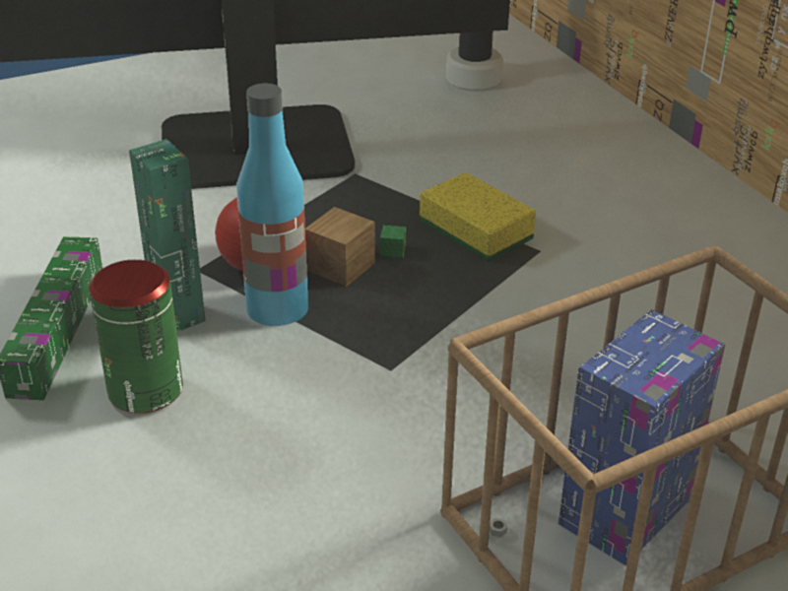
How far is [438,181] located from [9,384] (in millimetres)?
542

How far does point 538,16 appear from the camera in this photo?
1665 mm

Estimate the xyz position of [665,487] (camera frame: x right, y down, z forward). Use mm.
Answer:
(203, 143, 879)

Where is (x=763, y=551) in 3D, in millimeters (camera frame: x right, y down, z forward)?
(278, 192, 882)

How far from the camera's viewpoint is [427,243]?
1.237 m

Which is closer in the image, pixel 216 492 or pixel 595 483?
pixel 595 483

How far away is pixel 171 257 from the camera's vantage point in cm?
106.3

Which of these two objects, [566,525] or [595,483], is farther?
[566,525]

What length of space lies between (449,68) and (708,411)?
2.525 ft

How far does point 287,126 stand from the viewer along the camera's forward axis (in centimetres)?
142.5

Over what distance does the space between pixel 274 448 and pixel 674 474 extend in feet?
1.073

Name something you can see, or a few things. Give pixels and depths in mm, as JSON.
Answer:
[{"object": "cube", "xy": [392, 241], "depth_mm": 1204}]

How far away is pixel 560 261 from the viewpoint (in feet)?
3.981

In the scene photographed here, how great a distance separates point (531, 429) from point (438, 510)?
0.202 m

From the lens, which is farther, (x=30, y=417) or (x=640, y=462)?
(x=30, y=417)

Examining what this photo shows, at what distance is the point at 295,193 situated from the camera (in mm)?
1049

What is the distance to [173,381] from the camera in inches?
40.00

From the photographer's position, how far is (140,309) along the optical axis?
95.1cm
